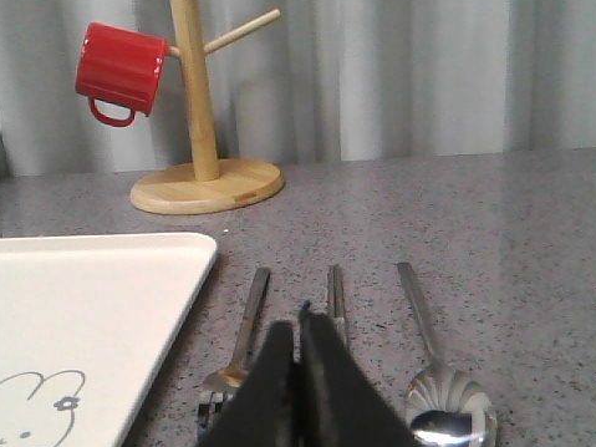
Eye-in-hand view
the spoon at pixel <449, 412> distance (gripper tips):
6.3 in
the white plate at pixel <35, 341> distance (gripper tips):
11.0 in
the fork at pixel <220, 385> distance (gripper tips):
6.7 in
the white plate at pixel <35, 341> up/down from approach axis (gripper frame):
down by 5.1 in
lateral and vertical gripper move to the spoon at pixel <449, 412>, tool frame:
right by 2.4 in and down by 4.0 in
